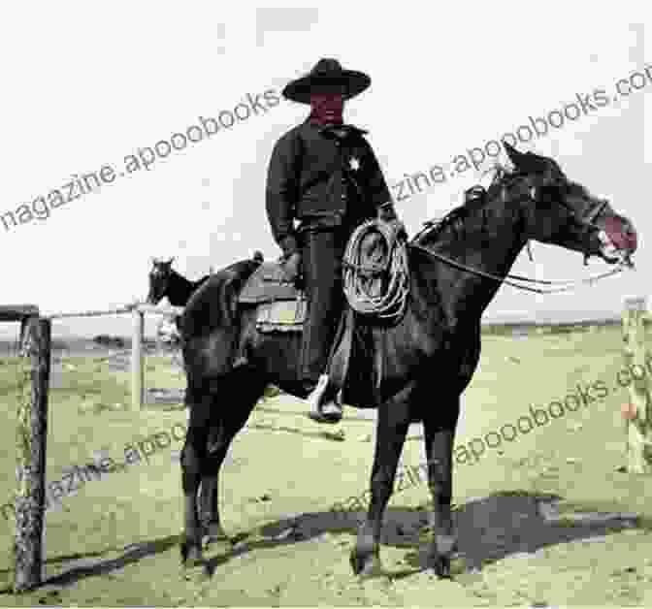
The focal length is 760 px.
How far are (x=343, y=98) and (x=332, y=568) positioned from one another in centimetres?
389

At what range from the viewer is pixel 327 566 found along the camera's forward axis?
625 cm

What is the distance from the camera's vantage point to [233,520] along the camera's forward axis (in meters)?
8.07

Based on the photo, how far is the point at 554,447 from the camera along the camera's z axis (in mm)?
11492

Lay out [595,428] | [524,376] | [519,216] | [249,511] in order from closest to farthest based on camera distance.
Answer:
[519,216] → [249,511] → [595,428] → [524,376]

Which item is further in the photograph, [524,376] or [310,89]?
[524,376]

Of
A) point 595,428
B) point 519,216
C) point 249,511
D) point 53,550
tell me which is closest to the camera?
point 519,216

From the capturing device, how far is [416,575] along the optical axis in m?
5.95

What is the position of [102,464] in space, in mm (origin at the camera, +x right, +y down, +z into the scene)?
(-3065, 2188, 10406)

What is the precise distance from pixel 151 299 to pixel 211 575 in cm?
290

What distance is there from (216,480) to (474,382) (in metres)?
10.3

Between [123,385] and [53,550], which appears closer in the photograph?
[53,550]

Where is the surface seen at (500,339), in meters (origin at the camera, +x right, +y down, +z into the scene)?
(5.98, 1.22, 26.06)

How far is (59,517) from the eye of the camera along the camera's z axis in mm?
8133

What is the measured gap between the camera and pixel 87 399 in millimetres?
14820

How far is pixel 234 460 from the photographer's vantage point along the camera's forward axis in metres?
10.8

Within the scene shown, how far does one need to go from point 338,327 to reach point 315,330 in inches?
7.6

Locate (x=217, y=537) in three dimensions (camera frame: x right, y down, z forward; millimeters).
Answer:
(-986, 2127, 6922)

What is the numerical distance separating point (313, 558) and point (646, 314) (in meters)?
5.40

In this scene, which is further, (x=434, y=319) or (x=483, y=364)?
(x=483, y=364)

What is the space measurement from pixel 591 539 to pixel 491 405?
789 cm

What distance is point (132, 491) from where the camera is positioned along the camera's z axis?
9234mm

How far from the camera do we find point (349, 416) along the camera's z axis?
13.4 metres
